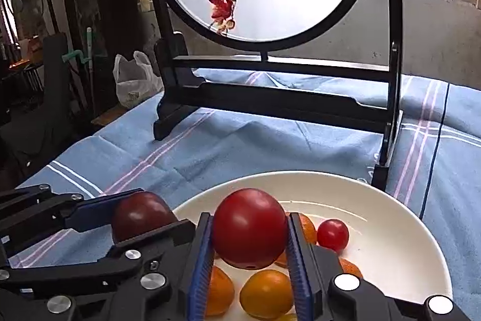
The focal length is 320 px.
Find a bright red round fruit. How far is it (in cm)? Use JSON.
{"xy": [248, 235], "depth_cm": 10.5}
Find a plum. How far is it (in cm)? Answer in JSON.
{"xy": [139, 213], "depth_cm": 16.2}
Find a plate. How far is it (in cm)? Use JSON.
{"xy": [402, 238], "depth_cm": 23.5}
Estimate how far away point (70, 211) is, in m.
0.157
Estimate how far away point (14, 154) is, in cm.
148.1
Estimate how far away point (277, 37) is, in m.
0.376
